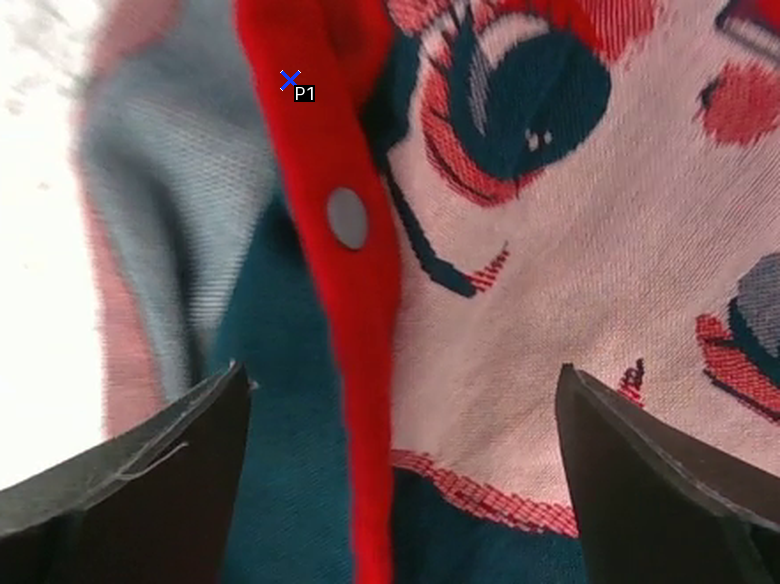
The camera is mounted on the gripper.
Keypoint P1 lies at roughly 162 millimetres from the camera.
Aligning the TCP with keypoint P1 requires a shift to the left.
